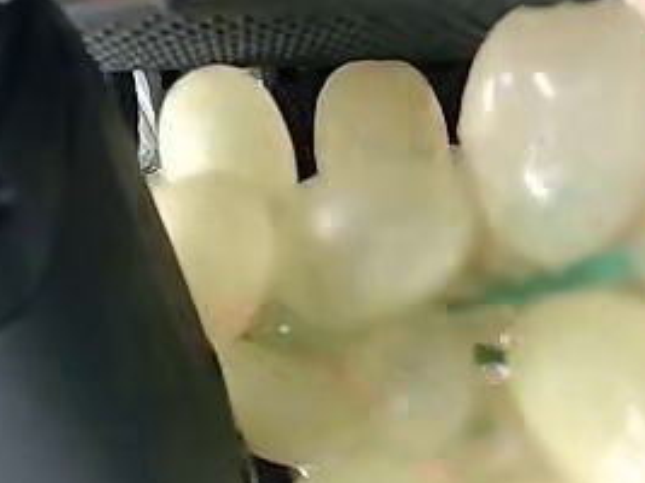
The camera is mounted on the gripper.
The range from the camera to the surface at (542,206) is ten centimetres.
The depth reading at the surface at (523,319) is eleven centimetres.
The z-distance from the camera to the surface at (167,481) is eight centimetres.
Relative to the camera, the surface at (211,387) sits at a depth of eight centimetres.
